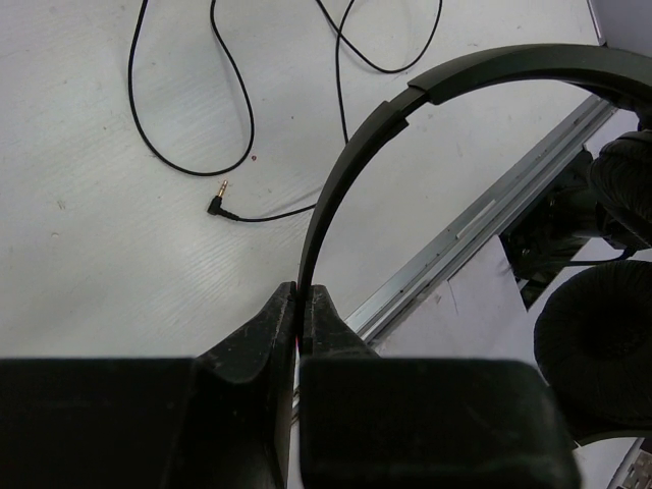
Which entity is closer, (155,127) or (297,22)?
(155,127)

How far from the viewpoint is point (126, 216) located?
0.899 ft

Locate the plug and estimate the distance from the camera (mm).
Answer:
[218, 200], 300 mm

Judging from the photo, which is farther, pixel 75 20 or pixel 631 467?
pixel 631 467

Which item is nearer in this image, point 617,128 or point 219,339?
point 219,339

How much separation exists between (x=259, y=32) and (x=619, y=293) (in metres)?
0.296

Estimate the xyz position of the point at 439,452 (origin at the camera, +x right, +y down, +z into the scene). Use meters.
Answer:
(0.009, 0.015, 0.030)

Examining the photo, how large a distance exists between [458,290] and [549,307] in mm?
266

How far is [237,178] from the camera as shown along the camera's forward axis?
12.20 inches

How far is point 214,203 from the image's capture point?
0.980 feet

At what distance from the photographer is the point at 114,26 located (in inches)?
10.43

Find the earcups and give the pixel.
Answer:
(601,336)

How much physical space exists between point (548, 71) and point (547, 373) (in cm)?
12.4

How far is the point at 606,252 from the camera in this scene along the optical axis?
566mm

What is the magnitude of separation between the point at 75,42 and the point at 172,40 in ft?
0.201

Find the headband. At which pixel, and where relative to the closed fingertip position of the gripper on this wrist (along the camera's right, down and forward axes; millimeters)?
(351, 163), offset (15, -40, -40)

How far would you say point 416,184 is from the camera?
0.395 m

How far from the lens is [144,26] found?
273mm

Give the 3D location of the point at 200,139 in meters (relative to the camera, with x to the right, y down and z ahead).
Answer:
(-0.087, -0.081, 0.295)

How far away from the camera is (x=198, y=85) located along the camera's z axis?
292 mm
